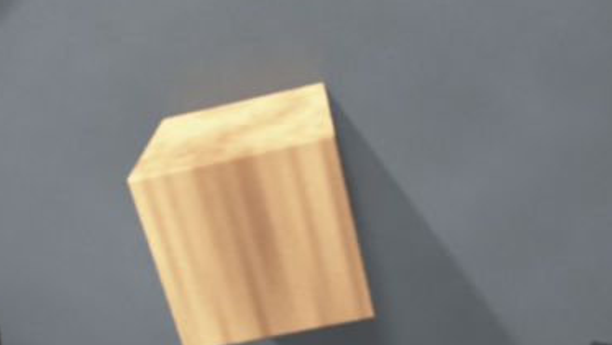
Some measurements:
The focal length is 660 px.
Checking alignment with the spot at x=397, y=207: does the arm go left or right? Return JSON. Answer: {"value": "right"}
Along the gripper's forward direction, how far do the fingertips have left to the block? Report lengths in cm. No need to be exact. Return JSON. Answer: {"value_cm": 1}
Along the tool's pointing axis, how far past the tip is the spot at x=397, y=207? Report lengths in cm. No need to be exact. Return JSON. Answer: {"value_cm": 5}
